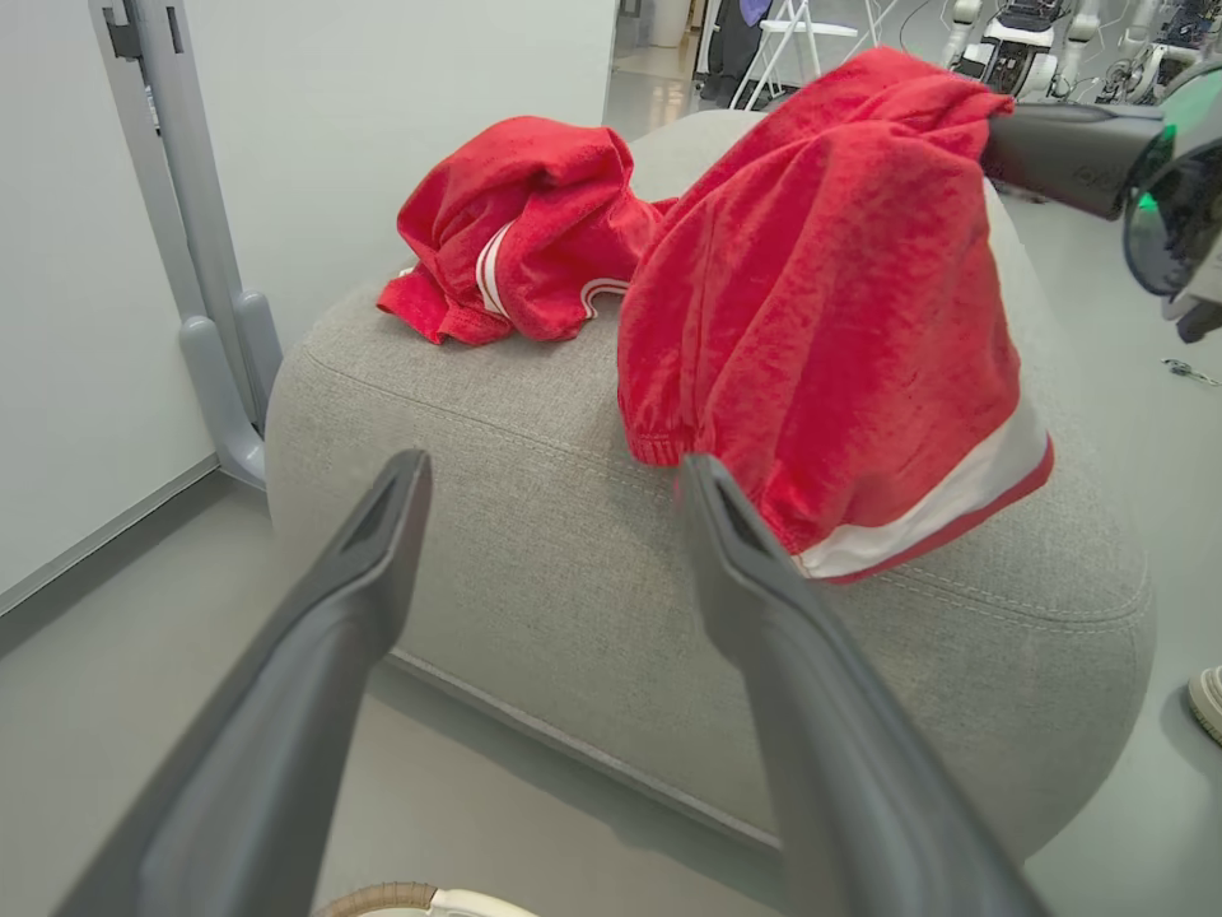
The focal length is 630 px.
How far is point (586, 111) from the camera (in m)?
1.177
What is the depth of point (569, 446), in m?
0.338
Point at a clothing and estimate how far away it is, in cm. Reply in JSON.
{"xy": [816, 358], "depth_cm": 22.2}
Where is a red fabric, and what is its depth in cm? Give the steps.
Position in the image: (532, 180)
Endpoints: (466, 342), (574, 126)
Span in pixels = √((574 − 466)² + (342 − 126)²) = 241 px
Physical span ≈ 13.6 cm
Distance from the camera = focal length × physical span / span in pixels = 630 × 13.6 / 241 = 35.6 cm
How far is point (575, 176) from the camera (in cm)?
34.8
